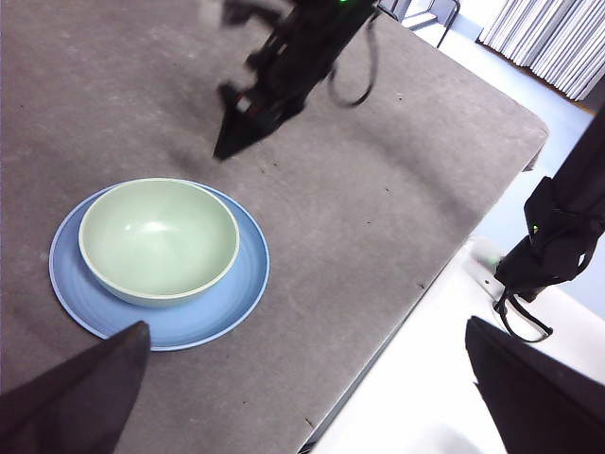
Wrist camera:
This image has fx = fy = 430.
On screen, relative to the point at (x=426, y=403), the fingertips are higher.
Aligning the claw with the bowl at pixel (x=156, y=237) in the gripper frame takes 160 millimetres to the left and 95 millimetres down.
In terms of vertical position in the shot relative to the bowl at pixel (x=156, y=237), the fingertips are further down.
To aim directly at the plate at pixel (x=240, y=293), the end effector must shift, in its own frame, down.
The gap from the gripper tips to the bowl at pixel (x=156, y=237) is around 360 millimetres.
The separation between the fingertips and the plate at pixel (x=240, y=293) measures 322 millimetres.
